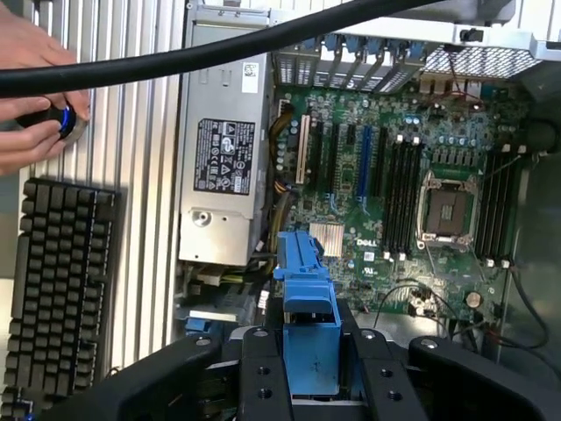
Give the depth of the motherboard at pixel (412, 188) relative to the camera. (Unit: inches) Looks like 17.8 in.
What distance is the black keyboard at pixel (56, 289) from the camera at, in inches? It's roughly 18.4 in from the lens.
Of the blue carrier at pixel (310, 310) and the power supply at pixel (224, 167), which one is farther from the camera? The farther one is the power supply.
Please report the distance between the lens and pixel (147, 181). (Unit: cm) I'd estimate 48.6 cm.
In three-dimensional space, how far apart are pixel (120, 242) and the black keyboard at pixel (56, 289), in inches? Around 4.0 in, point to point.
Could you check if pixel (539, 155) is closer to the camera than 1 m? yes
